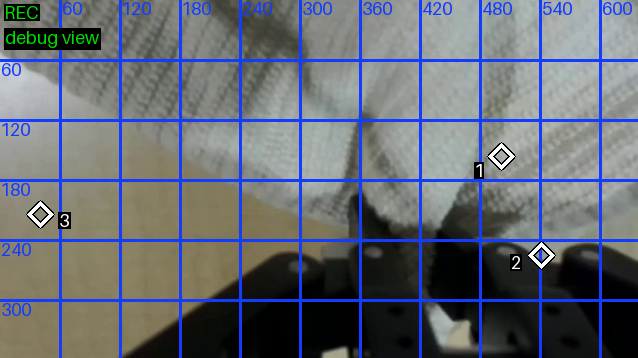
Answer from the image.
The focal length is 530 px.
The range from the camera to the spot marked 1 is 6.2 inches.
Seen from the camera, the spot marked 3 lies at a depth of 7.1 inches.
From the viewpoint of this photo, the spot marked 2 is 6.8 inches away.
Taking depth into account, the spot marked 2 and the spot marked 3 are 6.6 inches apart.
